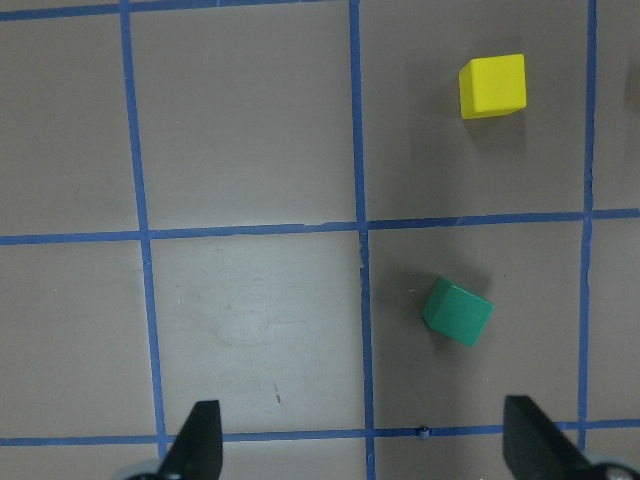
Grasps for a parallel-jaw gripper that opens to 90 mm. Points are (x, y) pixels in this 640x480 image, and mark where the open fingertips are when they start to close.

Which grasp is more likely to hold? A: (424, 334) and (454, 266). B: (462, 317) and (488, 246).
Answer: A

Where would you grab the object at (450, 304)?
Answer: [[417, 294], [490, 323]]

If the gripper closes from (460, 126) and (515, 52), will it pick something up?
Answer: Yes

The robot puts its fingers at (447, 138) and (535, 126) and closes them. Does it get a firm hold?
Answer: No

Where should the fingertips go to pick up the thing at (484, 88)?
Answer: [[443, 96], [532, 84]]

